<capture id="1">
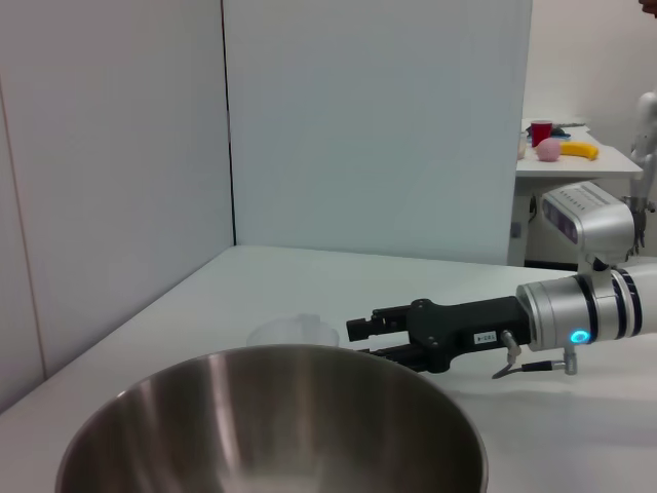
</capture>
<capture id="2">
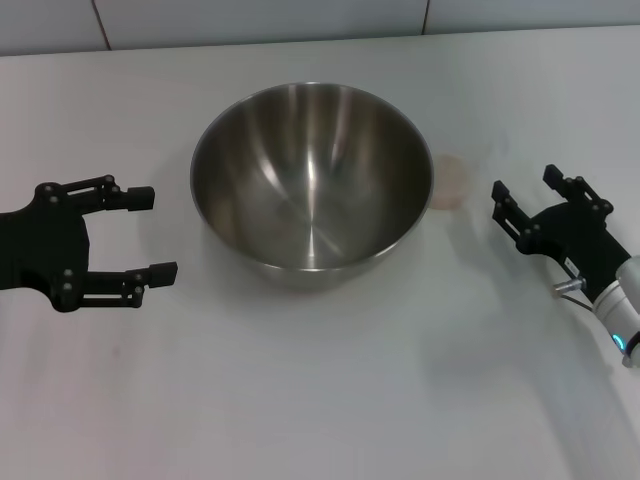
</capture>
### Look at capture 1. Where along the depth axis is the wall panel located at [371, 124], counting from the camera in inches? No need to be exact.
33 inches

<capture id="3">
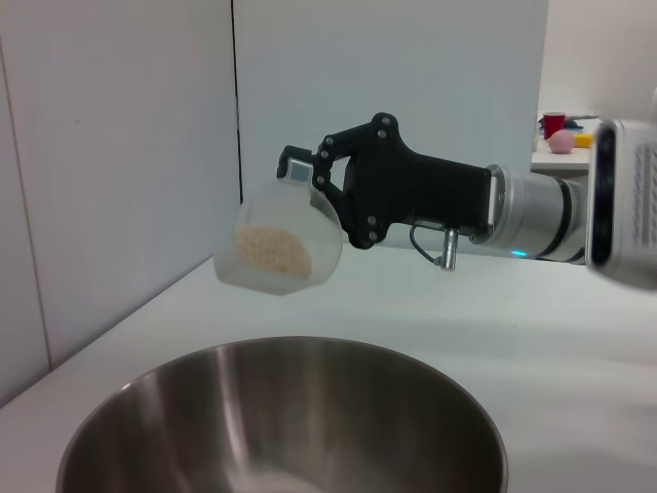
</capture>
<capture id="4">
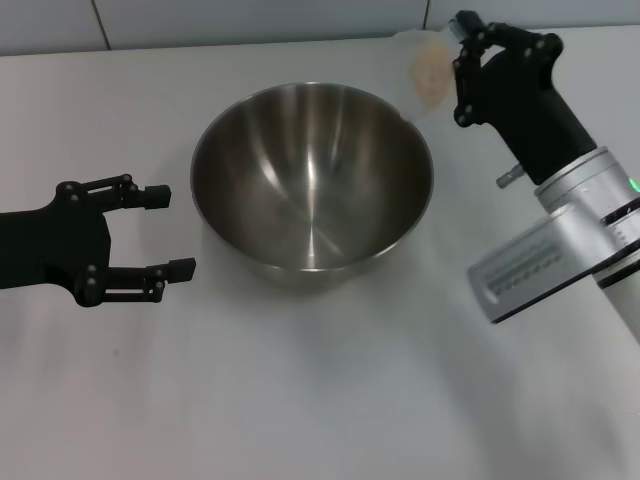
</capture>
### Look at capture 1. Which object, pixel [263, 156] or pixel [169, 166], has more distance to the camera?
Pixel [263, 156]

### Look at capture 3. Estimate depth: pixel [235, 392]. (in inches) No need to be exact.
16 inches

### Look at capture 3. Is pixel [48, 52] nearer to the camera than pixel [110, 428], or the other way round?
Pixel [110, 428]

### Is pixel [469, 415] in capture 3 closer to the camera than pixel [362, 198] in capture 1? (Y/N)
Y

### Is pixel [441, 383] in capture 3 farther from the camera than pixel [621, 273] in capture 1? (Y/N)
N

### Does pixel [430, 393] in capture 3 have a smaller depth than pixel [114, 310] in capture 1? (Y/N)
Y

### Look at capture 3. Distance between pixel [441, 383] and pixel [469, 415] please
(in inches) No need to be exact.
1 inch

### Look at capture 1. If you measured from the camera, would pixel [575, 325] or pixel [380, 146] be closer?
Pixel [575, 325]

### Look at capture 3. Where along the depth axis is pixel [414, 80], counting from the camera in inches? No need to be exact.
31 inches

